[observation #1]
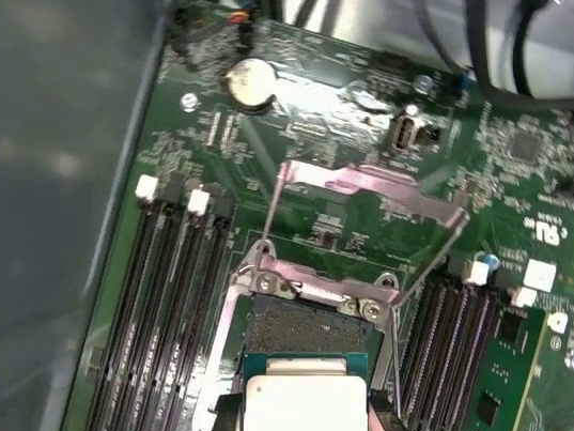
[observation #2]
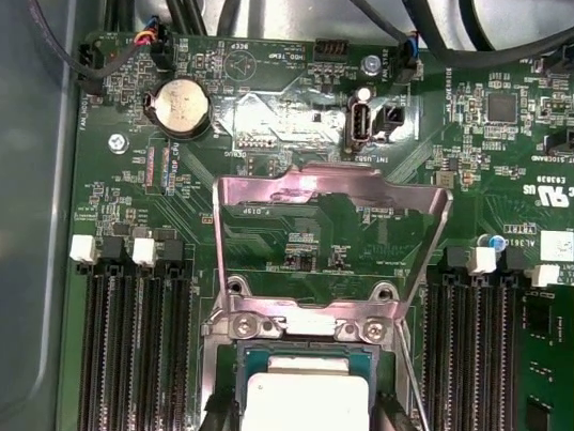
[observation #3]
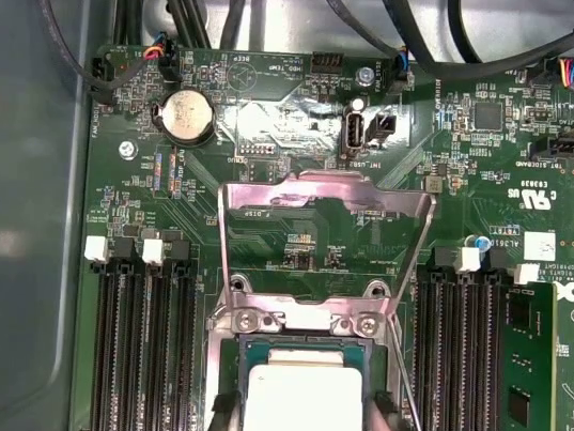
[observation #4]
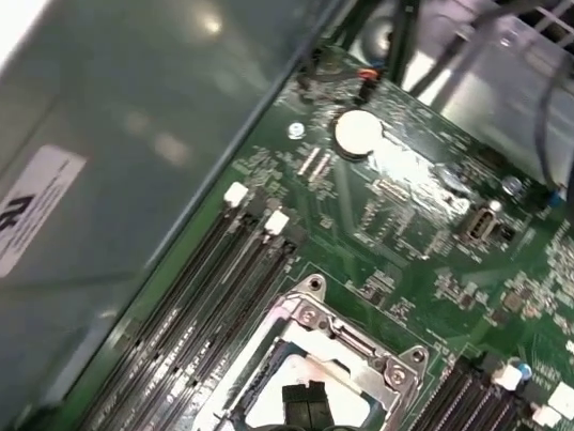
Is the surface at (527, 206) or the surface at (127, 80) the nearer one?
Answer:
The surface at (127, 80)
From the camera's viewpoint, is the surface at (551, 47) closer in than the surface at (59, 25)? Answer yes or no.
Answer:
No
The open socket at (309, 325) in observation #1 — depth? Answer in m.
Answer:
Roughly 0.178 m
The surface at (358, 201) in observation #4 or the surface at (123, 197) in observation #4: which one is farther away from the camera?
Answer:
The surface at (358, 201) in observation #4
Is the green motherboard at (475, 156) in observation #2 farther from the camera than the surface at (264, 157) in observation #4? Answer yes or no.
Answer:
No
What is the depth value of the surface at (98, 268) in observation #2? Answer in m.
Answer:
Roughly 0.146 m
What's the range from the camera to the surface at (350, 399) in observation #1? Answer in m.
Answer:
Roughly 0.145 m
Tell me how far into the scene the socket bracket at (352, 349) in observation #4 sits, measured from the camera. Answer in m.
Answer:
Roughly 0.182 m
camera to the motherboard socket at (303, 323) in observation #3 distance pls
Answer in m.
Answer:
Roughly 0.161 m
